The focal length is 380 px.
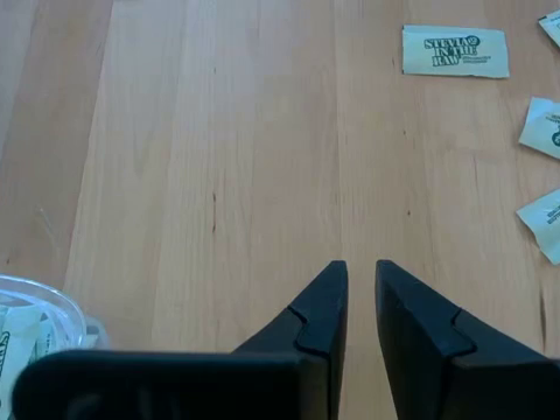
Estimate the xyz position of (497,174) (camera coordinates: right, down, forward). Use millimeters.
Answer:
(118, -19, 194)

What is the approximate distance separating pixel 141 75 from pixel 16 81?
7.5 centimetres

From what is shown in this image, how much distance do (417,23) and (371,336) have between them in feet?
0.617

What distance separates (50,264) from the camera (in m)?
0.202

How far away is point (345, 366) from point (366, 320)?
0.024 meters

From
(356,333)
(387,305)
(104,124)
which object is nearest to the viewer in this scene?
(387,305)

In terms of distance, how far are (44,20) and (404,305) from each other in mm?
284

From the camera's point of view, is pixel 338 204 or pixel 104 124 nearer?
pixel 338 204

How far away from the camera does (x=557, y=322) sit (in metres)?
0.170

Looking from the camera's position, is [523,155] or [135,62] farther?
[135,62]

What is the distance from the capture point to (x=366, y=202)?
0.645ft

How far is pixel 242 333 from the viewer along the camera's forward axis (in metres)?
0.183

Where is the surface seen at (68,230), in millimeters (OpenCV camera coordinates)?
(-110, 11, 207)

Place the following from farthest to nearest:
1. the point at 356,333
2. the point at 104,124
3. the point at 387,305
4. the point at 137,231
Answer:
the point at 104,124 > the point at 137,231 > the point at 356,333 > the point at 387,305

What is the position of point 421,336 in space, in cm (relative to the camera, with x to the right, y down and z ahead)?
(2.5, 2.3, 6.5)

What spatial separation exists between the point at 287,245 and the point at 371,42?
0.135m

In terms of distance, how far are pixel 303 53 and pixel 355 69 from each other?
0.108 ft

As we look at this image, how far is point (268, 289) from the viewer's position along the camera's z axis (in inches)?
7.40

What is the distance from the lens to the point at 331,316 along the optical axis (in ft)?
0.232

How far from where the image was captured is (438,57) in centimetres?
21.8

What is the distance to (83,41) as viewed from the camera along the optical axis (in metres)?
0.244

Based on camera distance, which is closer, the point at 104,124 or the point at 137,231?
the point at 137,231

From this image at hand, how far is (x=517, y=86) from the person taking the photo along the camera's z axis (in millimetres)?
209
